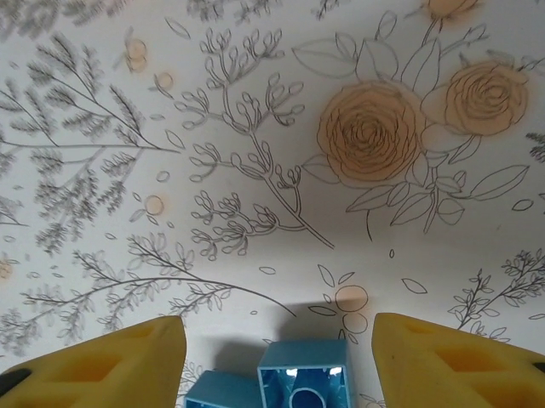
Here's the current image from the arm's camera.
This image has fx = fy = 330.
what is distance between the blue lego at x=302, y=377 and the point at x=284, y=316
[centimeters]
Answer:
2.5 centimeters.
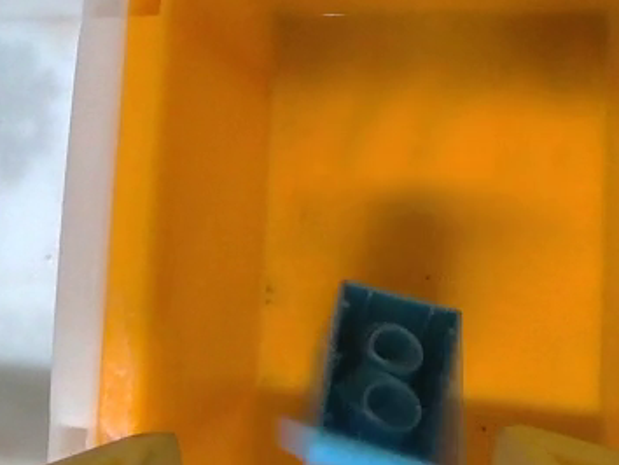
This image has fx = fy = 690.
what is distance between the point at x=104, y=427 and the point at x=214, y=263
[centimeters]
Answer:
4.5 centimeters.
